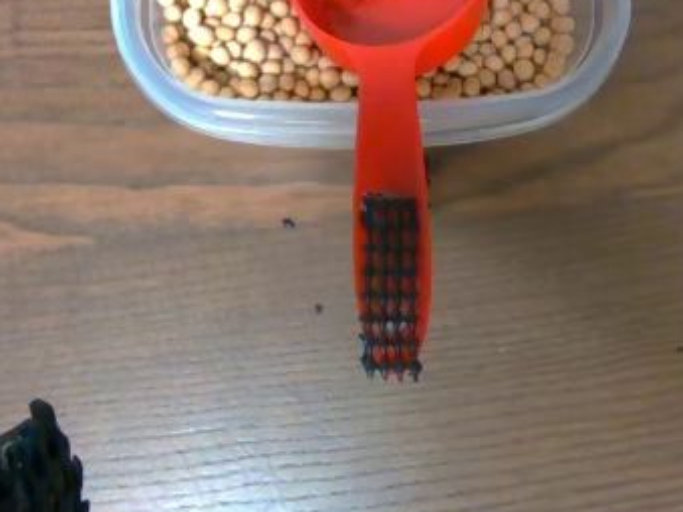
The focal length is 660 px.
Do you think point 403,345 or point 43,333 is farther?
point 43,333

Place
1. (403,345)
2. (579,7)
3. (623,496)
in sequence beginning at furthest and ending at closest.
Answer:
1. (623,496)
2. (579,7)
3. (403,345)

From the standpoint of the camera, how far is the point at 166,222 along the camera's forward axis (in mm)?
263

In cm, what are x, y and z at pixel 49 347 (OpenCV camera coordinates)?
(-11.2, 3.5, 26.1)

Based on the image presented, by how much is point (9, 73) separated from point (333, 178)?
5.48 inches

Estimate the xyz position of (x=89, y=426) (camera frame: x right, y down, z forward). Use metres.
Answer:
(-0.096, 0.065, 0.258)

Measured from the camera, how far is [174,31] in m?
0.21

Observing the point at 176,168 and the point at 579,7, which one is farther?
the point at 176,168

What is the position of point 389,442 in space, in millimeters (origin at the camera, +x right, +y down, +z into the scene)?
(19, 71, 256)

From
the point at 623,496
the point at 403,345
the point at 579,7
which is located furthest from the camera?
the point at 623,496

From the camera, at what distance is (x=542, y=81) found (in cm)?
21.5

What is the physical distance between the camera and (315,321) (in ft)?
0.85

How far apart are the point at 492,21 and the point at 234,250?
5.13 inches

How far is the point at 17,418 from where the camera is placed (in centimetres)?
25.9

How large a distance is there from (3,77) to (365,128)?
0.563 ft

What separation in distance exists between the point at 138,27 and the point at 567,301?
186 millimetres

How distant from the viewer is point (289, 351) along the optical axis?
0.26m

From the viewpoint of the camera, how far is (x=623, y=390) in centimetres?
25.6

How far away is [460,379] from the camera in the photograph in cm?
25.7

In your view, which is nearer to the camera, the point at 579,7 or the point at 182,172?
the point at 579,7

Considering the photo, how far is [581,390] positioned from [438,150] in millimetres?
111

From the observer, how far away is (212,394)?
0.848 feet

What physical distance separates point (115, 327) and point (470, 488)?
0.494 feet
